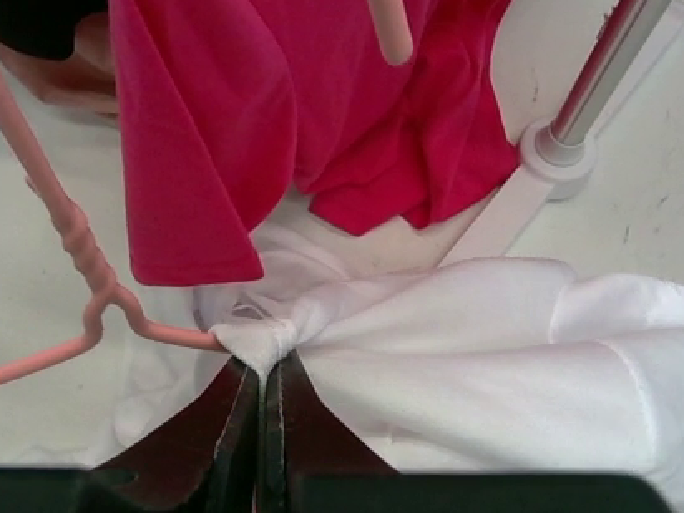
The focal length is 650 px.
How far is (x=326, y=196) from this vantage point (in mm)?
471

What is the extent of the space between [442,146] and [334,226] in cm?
9.4

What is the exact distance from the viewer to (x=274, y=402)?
0.107m

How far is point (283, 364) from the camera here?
12.8 centimetres

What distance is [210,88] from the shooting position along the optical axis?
0.246 metres

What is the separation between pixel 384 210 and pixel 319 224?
48 mm

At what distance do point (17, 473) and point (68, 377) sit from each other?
0.426 m

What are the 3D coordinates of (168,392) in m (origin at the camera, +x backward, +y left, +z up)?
(-0.419, 0.115, -0.090)

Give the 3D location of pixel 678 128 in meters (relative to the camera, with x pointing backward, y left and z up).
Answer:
(-0.534, -0.264, 0.100)

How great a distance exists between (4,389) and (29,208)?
0.442 ft

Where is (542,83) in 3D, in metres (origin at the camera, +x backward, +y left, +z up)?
(-0.541, -0.160, 0.138)

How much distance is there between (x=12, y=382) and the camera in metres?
0.415

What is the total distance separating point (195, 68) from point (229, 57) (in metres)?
0.016

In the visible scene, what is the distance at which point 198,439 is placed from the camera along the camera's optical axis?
0.286 feet

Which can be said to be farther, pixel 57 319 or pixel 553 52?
pixel 553 52

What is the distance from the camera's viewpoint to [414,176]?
47.3 centimetres

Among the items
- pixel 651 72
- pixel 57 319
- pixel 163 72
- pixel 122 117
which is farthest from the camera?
pixel 651 72

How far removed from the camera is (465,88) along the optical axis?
46.5 centimetres

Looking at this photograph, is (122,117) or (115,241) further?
(115,241)

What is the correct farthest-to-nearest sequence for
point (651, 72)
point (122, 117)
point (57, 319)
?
1. point (651, 72)
2. point (57, 319)
3. point (122, 117)

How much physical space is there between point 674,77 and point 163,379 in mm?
469

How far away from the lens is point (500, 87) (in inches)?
21.12
